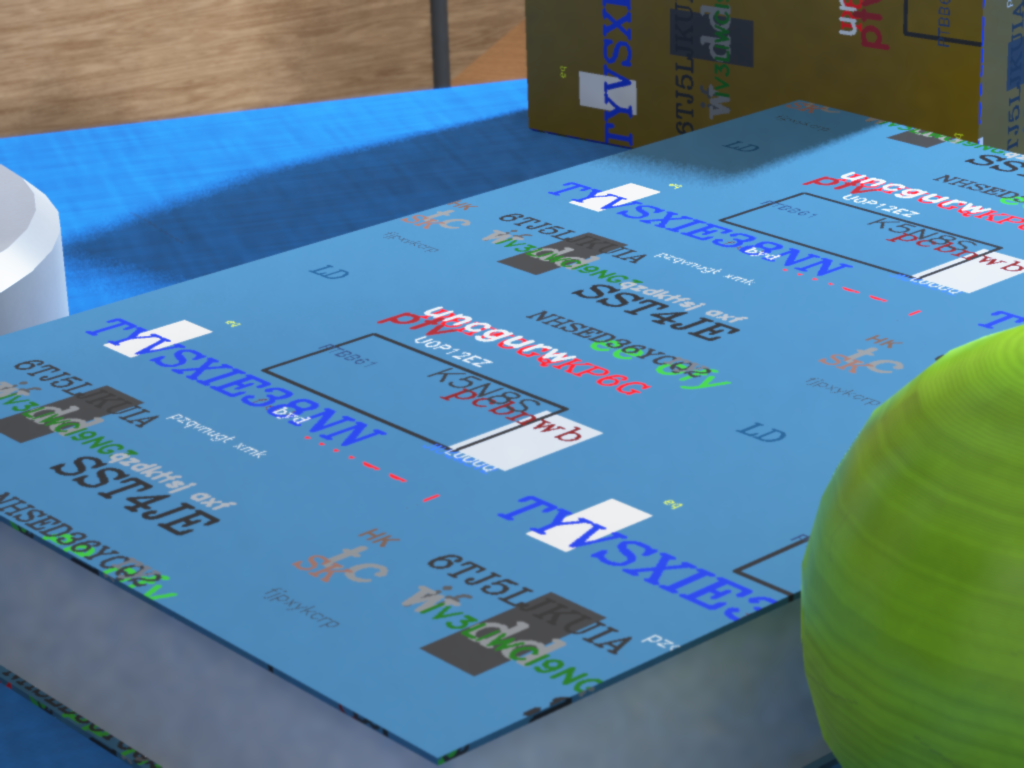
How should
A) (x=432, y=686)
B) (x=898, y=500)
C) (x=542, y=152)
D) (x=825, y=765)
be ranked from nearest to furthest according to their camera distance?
(x=898, y=500) → (x=432, y=686) → (x=825, y=765) → (x=542, y=152)

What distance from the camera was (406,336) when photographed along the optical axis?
427mm

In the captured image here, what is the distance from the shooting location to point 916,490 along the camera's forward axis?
0.960 feet

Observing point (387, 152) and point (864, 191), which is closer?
point (864, 191)

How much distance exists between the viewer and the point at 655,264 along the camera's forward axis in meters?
0.456

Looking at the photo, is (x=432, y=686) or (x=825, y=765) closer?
(x=432, y=686)

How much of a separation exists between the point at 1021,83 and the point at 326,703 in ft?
0.990

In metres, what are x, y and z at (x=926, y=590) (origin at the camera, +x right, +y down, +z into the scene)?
(0.045, 0.023, 0.287)

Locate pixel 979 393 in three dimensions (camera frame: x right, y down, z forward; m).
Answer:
(0.053, 0.001, 0.297)

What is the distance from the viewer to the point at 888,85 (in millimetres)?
568

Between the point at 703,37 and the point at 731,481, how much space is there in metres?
0.244

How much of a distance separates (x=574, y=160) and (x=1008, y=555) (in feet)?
1.116

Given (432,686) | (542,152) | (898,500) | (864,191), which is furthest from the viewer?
(542,152)

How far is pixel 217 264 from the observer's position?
0.551 meters

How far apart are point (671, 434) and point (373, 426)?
0.146 ft

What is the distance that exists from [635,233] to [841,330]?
0.060m

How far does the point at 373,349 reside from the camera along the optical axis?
422 millimetres

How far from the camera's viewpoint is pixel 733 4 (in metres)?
0.587

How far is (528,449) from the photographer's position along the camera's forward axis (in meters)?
0.382

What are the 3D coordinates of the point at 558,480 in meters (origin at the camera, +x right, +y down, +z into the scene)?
(0.007, 0.014, 0.371)

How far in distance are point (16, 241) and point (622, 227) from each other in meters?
0.108

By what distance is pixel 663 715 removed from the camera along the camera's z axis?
32.7 cm

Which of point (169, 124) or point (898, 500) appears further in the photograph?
point (169, 124)
